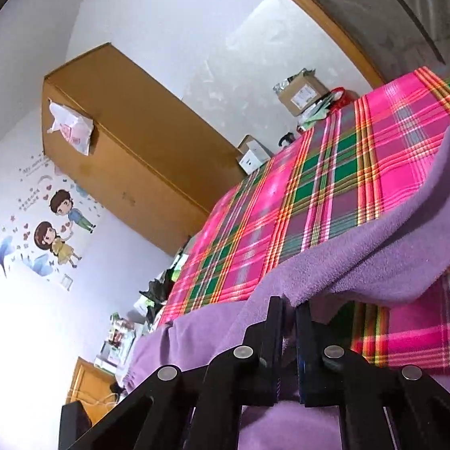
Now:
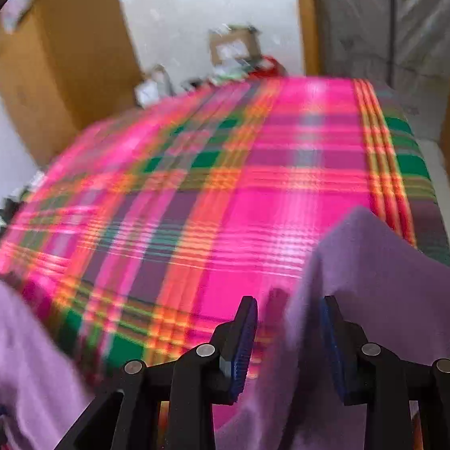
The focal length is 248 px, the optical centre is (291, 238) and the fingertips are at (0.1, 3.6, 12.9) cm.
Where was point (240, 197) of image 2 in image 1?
[383, 178]
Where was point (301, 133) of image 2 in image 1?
[401, 123]
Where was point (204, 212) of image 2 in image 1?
[362, 199]
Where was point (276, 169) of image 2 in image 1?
[399, 152]
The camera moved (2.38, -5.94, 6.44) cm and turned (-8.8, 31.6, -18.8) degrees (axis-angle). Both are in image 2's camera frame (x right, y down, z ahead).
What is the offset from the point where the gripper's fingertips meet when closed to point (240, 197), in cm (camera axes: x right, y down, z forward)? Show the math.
Match in image 1: (383, 178)
Lens distortion: small
Without the rotation = (383, 178) rotated by (8.8, -31.6, 18.8) degrees = (265, 151)
Disparity in y = 151 - 197 = -46 px
Pixels from centre = 151 - 238 = -87 px
Depth = (focal length × move down - pixels from centre × move ahead) / disparity = (248 × (-5.94) - (-87) × 6.44) / (-46) = (-1473.12 - (-560.28)) / (-46) = -912.84 / (-46) = 19.8 cm
Right of the camera = (x - centre x) × depth / focal length = (240 - 291) × 19.8 / 248 = -4.1 cm
Down from the camera = (y - centre y) × depth / focal length = (197 - 238) × 19.8 / 248 = -3.3 cm
Offset = (right, down, depth) - fingertips = (-4.1, -3.3, 19.8) - (0.1, 3.6, 12.9) = (-4.2, -6.9, 6.9) cm
Is that point where the fingertips would close? no
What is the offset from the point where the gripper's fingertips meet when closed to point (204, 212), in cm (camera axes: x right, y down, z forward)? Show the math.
Match in image 1: (362, 199)
Lens distortion: small
Without the rotation = (362, 199) rotated by (8.8, -31.6, 18.8) degrees = (240, 162)
Disparity in y = 162 - 212 = -50 px
Pixels from centre = 162 - 238 = -76 px
Depth = (focal length × move down - pixels from centre × move ahead) / disparity = (248 × (-5.94) - (-76) × 6.44) / (-50) = (-1473.12 - (-489.44)) / (-50) = -983.68 / (-50) = 19.7 cm
Right of the camera ≈ -7.2 cm
Down from the camera ≈ -2.2 cm
Offset = (right, down, depth) - fingertips = (-7.2, -2.2, 19.7) - (0.1, 3.6, 12.9) = (-7.3, -5.8, 6.8) cm
Is that point where the fingertips would close? no
